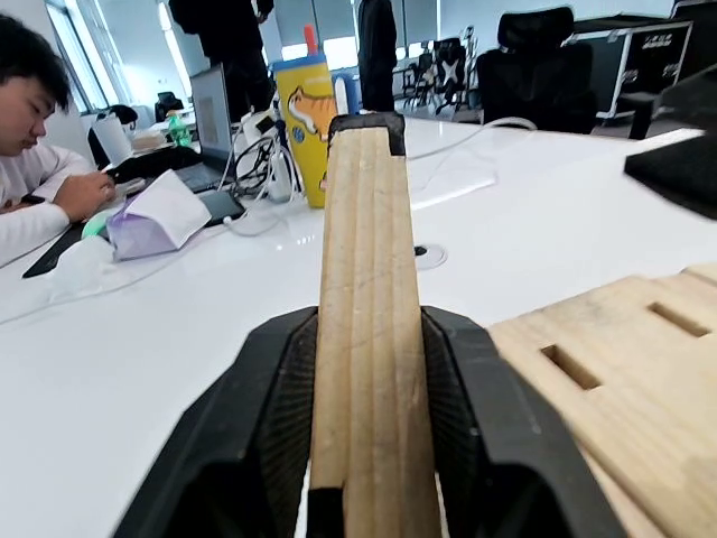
Operator: I need to know which is nearer the camera, pixel (25, 99) or the leg seen at (370, 281).
Robot: Looking at pixel (25, 99) and the leg seen at (370, 281), the camera sits closer to the leg seen at (370, 281).
Operator: Pixel (332, 206) vs pixel (269, 254): is the first one farther from the camera?
Robot: no
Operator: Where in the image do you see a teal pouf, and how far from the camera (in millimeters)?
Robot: No teal pouf in view, so I can't say.
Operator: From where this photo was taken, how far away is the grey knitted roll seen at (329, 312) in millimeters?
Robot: No grey knitted roll in view, so I can't say.
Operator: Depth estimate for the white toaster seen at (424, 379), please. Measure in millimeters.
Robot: I can't find the white toaster in this picture.
